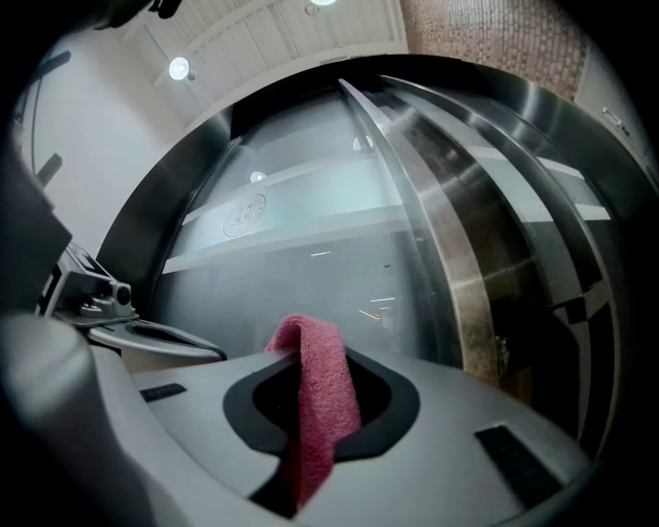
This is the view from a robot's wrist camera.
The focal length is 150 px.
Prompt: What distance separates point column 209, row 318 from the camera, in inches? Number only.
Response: 9.9

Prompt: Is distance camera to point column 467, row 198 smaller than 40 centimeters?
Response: Yes.

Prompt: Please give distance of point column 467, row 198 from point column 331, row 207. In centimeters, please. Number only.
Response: 24.1

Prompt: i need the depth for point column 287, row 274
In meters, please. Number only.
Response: 0.239

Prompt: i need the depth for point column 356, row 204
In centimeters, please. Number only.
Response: 25.8

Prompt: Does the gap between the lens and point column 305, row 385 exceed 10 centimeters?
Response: No.

